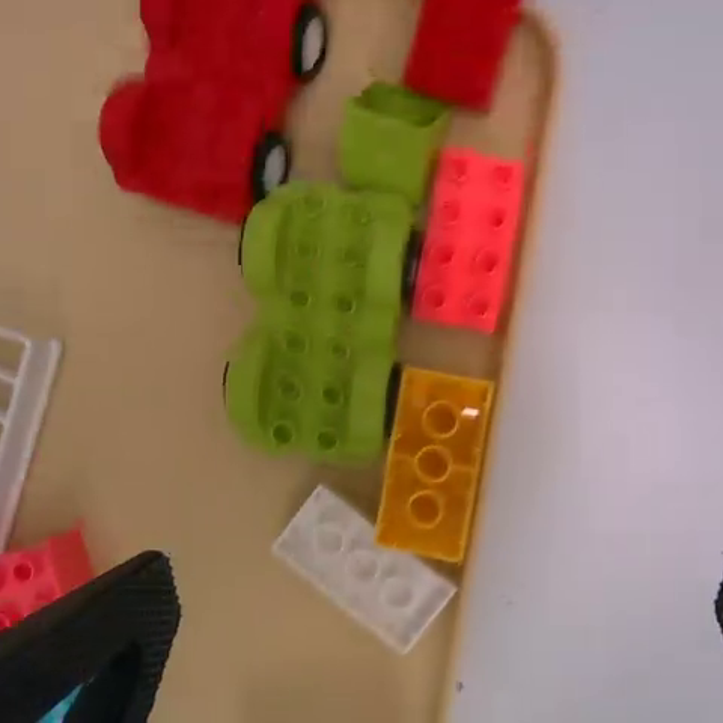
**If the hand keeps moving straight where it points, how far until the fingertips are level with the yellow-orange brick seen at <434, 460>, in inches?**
3.9 in

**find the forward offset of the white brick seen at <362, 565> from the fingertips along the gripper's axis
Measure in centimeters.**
9.3 cm

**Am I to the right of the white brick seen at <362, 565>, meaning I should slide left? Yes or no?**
Yes

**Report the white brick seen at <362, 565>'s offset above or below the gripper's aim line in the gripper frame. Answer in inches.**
Down by 3.5 in

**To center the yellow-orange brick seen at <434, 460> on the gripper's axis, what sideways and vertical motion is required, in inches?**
Left by 0.2 in, down by 1.8 in

